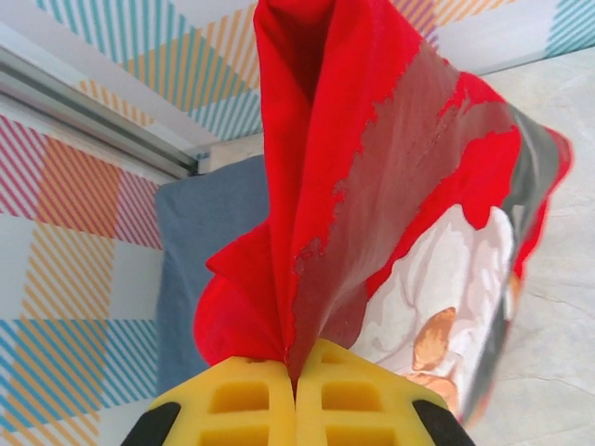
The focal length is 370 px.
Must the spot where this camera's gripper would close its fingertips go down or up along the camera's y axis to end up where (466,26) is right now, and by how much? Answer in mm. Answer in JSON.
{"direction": "up", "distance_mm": 197}

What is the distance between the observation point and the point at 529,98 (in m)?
0.325

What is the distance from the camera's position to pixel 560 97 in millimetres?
315

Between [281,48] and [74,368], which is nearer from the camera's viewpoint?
[281,48]

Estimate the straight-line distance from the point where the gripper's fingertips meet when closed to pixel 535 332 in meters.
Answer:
0.276

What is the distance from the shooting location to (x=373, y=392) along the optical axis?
6.9cm

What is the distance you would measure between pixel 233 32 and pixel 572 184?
30.4 centimetres

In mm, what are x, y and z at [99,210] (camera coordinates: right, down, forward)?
(-209, -15, 392)

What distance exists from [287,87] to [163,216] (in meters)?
0.314

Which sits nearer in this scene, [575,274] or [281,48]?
[281,48]

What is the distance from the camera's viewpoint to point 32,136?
1.112 ft

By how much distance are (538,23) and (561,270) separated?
0.202 meters

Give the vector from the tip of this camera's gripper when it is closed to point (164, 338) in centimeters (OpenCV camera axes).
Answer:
(-12.0, 7.2, 24.6)

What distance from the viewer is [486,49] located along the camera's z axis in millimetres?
321

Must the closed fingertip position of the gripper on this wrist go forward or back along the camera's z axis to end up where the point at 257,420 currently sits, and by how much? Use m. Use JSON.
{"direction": "back", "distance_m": 0.034}

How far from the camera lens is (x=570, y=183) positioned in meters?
0.297

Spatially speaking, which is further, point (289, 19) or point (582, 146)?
point (582, 146)

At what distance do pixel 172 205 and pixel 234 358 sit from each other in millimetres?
318

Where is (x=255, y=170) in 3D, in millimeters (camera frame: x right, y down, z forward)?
(-35, -50, 343)

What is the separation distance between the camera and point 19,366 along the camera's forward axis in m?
0.298

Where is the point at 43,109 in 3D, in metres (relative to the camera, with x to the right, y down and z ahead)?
(-0.234, -0.108, 0.339)

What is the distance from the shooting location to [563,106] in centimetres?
31.2

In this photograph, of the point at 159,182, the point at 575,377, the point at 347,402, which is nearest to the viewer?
the point at 347,402

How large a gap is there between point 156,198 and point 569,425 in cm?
39.9

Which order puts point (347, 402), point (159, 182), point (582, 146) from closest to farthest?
point (347, 402) → point (582, 146) → point (159, 182)

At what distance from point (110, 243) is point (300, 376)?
38.3 centimetres

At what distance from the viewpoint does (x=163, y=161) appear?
466 mm
